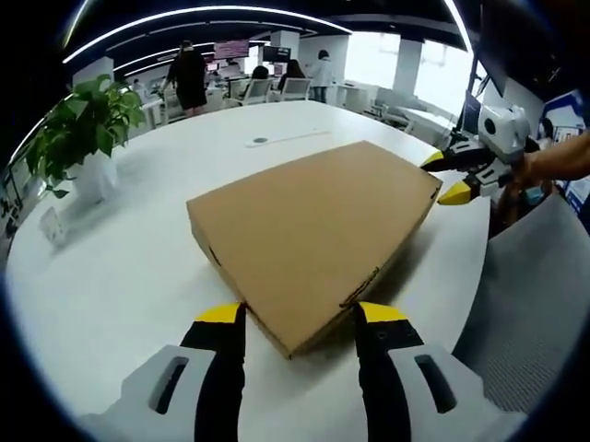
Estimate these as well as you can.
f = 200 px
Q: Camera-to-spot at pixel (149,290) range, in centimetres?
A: 17.5 centimeters
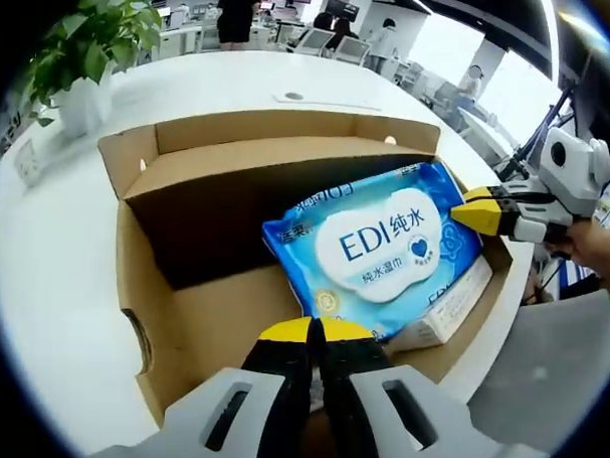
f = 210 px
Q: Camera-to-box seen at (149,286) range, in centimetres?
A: 9.4 centimeters
